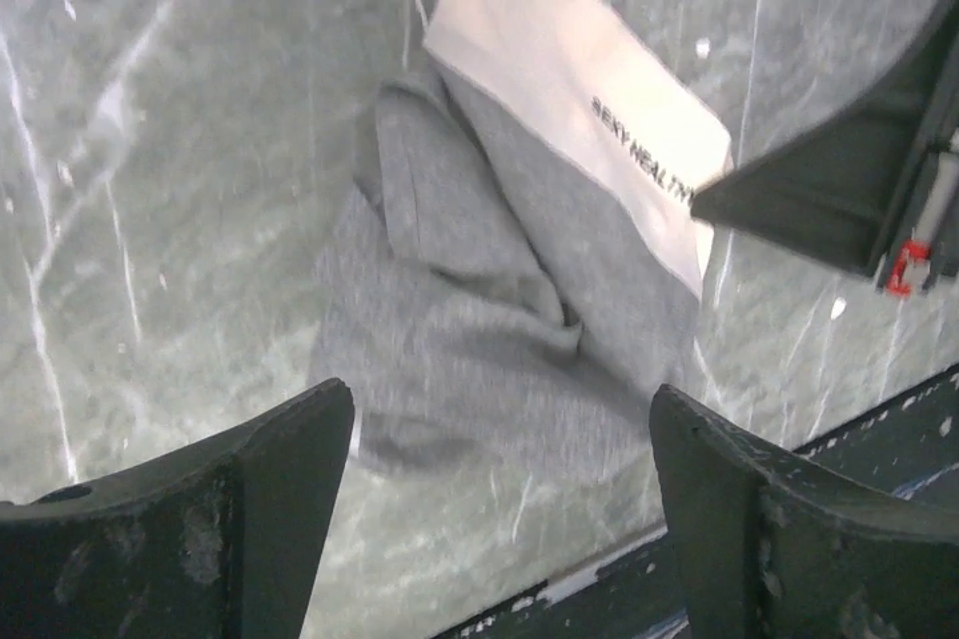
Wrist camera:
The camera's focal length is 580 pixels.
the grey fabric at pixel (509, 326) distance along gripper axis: 6.5 centimeters.
